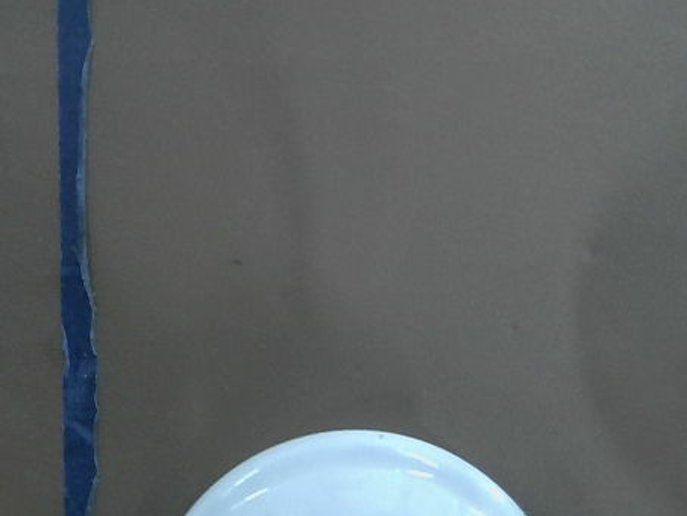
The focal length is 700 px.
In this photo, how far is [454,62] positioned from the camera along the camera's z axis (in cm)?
19.6

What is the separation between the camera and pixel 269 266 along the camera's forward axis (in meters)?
0.19

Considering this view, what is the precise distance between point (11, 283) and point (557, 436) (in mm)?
156

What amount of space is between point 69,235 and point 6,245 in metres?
0.02

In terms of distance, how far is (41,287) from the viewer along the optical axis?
0.19 m

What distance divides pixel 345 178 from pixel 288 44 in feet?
0.13

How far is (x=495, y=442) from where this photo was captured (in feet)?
0.64

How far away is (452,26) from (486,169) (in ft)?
0.13

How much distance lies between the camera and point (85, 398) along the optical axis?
0.19m

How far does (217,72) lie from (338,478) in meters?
0.12

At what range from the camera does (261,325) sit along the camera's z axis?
0.19 metres

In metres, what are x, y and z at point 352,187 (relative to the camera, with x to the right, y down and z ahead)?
(0.002, -0.019, 0.195)

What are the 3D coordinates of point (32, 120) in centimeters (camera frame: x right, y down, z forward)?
(-8.6, -3.8, 19.2)

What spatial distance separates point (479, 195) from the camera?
0.642 feet

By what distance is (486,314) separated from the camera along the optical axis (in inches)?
7.70

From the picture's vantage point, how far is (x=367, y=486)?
187 millimetres

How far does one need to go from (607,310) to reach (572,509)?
55 millimetres

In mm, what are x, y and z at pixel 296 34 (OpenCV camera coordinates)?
(-13, -62, 195)
